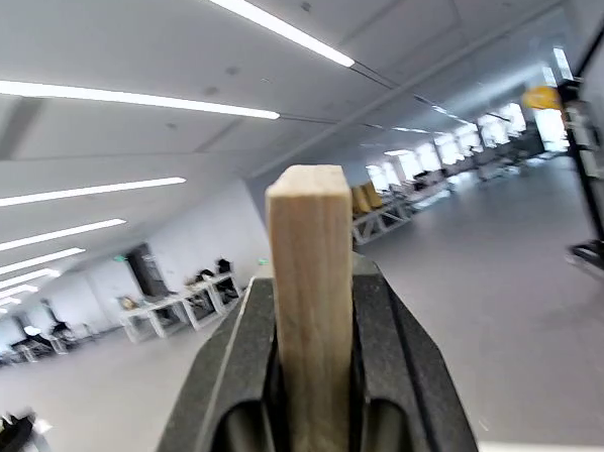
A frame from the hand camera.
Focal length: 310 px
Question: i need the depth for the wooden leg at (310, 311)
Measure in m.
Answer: 0.059

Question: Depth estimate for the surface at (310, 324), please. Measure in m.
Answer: 0.059

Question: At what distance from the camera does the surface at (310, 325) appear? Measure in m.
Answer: 0.059

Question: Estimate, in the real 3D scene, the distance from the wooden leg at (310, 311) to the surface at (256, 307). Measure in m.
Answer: 0.017

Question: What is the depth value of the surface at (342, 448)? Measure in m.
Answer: 0.065

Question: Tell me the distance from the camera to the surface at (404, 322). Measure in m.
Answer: 0.063

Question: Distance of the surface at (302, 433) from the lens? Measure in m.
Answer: 0.064

